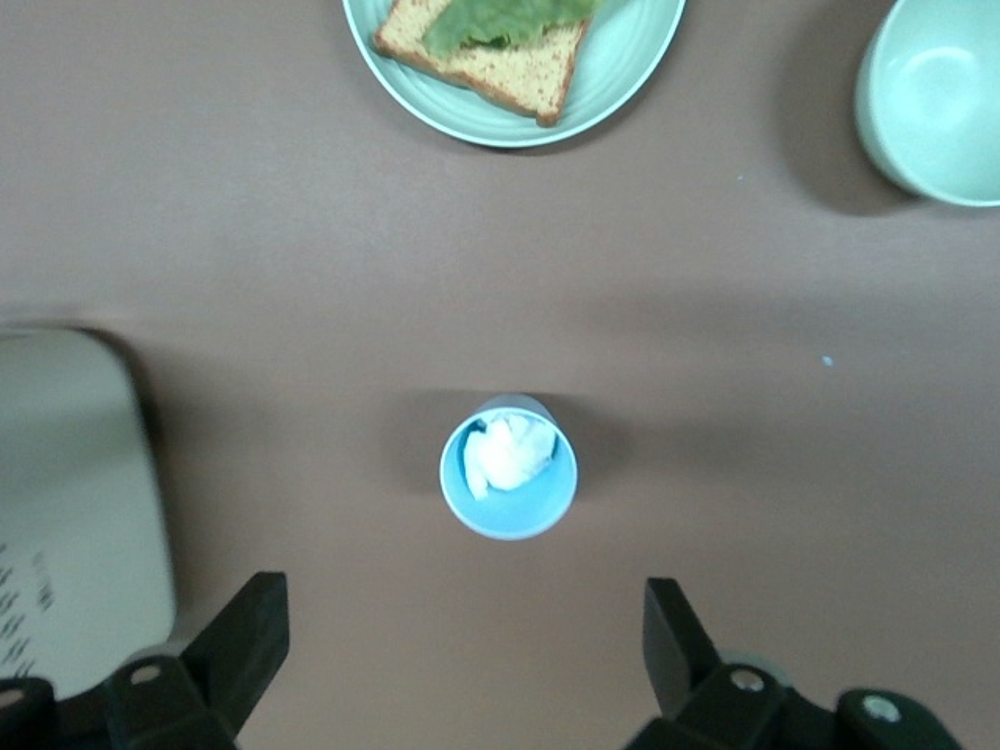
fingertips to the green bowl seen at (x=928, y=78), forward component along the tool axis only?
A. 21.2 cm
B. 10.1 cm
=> A.
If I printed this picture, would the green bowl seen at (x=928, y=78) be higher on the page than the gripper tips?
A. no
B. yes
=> B.
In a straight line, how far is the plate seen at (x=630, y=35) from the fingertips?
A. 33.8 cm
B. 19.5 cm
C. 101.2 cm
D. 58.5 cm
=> A.
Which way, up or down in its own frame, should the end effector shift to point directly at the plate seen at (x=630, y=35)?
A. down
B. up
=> B.
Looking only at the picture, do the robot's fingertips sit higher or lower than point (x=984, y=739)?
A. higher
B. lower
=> A.
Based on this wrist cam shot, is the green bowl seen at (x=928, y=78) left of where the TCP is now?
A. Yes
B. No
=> B.
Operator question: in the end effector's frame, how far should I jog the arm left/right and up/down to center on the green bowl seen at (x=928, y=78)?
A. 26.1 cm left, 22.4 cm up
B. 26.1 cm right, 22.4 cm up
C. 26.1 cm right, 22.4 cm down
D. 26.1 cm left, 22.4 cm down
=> B.
